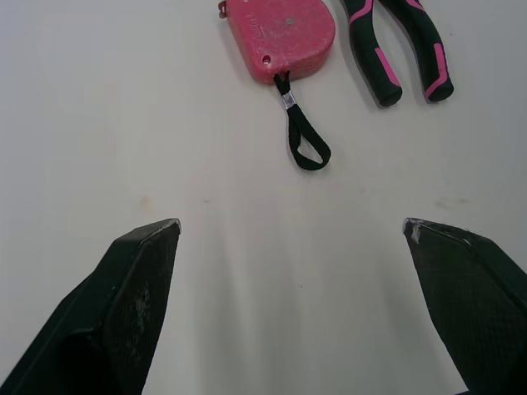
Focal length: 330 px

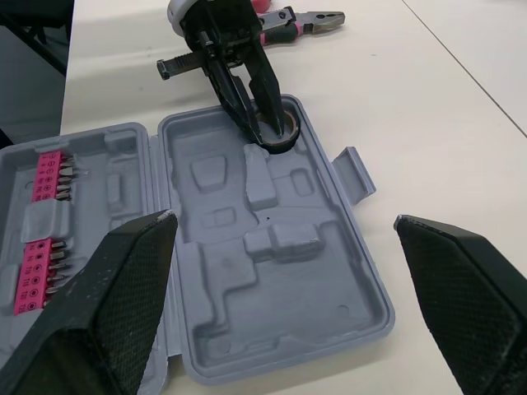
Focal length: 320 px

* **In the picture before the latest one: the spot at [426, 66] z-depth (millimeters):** 191
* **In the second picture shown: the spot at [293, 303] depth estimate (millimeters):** 193
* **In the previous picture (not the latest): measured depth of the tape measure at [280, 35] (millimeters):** 186
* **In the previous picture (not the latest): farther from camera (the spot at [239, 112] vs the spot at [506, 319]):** spot at [239, 112]
